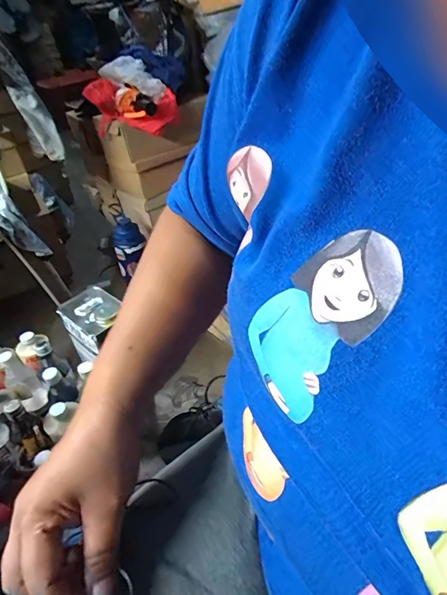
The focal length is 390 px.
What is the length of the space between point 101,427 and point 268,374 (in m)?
0.14

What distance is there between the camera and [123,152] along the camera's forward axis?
1057 millimetres

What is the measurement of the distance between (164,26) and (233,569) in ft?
3.97

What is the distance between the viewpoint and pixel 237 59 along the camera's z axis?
215mm

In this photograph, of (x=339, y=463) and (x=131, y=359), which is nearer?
(x=339, y=463)

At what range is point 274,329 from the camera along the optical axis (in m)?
0.18

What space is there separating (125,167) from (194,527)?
3.380ft

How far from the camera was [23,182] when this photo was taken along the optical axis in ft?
4.00

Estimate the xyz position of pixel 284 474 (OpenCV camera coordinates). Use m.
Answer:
(0.032, 0.091, 0.200)

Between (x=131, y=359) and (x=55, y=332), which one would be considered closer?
(x=131, y=359)

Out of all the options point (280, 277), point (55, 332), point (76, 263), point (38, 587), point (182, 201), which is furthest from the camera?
point (76, 263)

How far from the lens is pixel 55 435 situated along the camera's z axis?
2.374ft

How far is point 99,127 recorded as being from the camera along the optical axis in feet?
3.37

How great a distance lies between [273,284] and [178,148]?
38.85 inches

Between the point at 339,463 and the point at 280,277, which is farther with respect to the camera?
the point at 280,277

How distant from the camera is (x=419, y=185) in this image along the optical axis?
0.491ft

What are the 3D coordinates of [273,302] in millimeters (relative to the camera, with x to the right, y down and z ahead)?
(23, 3, 179)

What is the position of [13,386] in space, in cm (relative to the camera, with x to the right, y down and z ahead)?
(-45.7, 19.4, 84.5)

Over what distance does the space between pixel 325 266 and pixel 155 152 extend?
0.96 m

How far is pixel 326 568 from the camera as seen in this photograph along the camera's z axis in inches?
6.98

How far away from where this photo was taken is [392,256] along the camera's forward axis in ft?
0.51

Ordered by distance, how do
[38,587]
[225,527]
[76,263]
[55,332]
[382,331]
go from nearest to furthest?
[382,331] < [38,587] < [225,527] < [55,332] < [76,263]

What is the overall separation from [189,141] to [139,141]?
0.514ft
